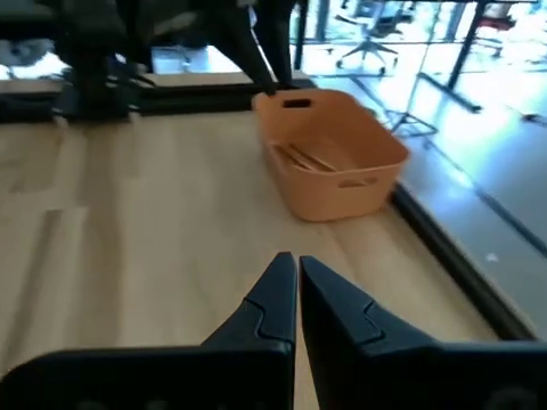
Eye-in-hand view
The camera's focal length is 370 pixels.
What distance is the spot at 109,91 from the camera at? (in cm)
56.7 centimeters.
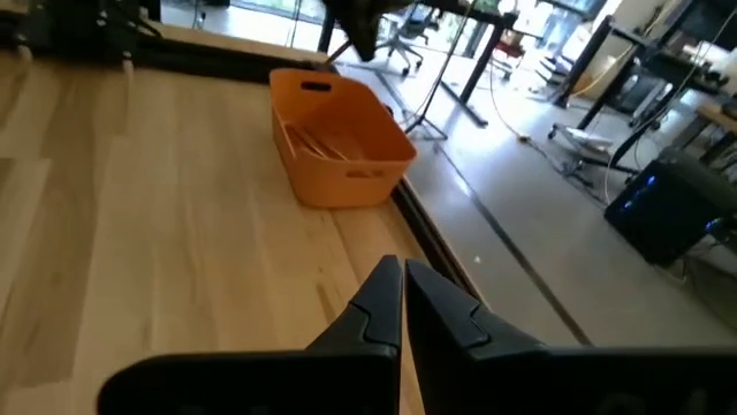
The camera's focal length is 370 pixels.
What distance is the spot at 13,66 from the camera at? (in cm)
44.5 centimeters.
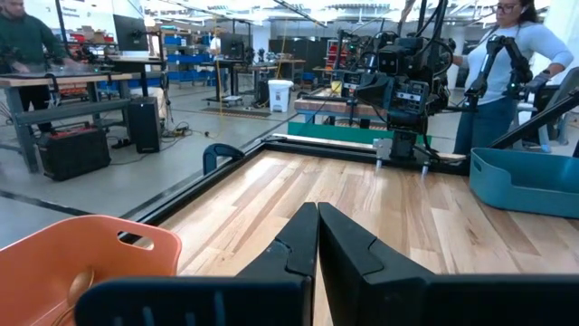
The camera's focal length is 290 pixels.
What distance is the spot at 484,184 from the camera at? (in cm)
54.0 centimeters.
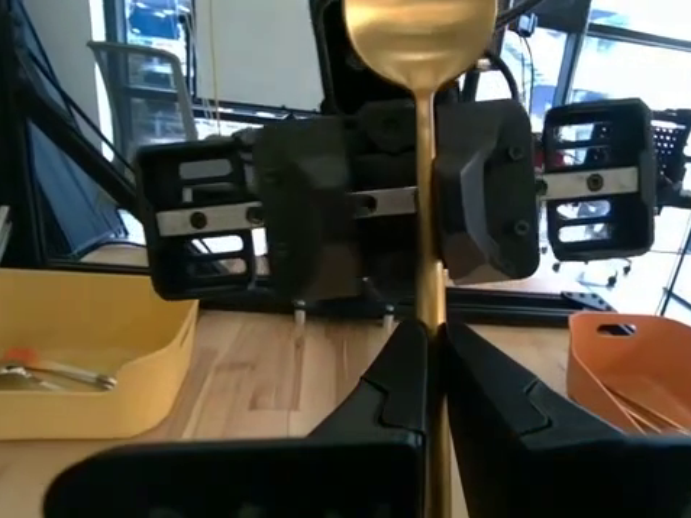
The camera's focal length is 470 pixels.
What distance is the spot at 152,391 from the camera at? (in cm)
37.5 centimeters.
